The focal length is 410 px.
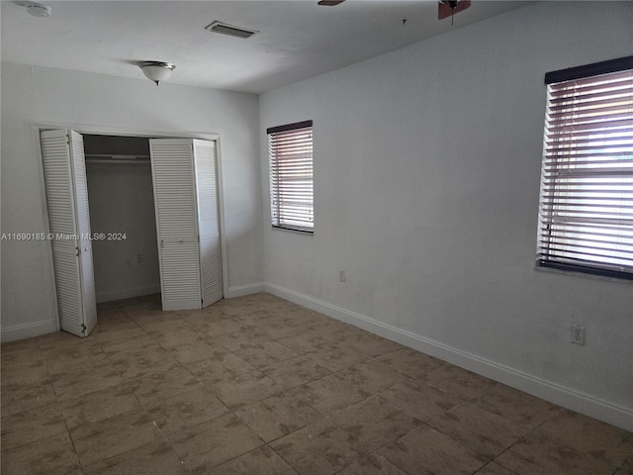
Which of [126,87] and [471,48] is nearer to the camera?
[471,48]

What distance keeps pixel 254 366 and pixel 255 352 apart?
27 cm

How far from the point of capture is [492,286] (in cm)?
293

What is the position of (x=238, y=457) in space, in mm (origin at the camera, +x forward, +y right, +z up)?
(2188, -419, -1186)

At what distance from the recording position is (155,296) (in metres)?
5.42

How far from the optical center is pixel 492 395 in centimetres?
276

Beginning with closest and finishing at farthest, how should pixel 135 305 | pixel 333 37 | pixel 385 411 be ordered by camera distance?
pixel 385 411 → pixel 333 37 → pixel 135 305

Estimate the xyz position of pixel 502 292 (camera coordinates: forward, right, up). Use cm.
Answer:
(287, 132, -39)

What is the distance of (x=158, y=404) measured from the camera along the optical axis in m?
2.74

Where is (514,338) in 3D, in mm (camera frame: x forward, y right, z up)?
(2832, 1384, -708)

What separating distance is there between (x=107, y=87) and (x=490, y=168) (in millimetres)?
3778

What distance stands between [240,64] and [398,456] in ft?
11.3

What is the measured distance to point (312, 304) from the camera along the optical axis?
4684mm

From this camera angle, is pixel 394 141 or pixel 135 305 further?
pixel 135 305

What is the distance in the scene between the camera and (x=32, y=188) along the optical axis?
3877mm

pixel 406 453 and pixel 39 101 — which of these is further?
pixel 39 101

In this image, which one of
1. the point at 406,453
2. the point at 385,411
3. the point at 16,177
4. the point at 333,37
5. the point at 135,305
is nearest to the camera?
the point at 406,453

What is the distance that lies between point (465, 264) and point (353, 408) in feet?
4.41

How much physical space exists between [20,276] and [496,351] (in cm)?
428

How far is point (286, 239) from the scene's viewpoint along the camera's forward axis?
504 centimetres

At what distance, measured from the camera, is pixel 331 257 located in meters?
4.37

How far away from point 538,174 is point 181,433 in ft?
8.98

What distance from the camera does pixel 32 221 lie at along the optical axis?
3906 mm
